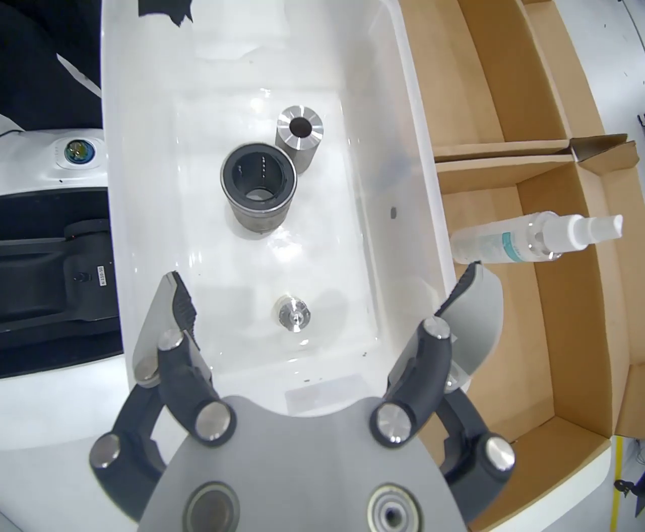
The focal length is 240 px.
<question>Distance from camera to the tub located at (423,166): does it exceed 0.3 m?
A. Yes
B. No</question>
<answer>B</answer>
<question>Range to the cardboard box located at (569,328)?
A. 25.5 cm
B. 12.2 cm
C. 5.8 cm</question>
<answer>A</answer>
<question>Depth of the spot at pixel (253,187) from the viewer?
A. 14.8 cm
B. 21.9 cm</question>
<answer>B</answer>
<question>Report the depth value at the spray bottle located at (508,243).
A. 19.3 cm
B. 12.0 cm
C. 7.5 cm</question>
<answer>A</answer>
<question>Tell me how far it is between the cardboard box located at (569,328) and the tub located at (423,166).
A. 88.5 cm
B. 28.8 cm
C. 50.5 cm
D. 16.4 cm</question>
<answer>B</answer>
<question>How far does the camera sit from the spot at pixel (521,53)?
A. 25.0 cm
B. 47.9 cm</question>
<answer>A</answer>
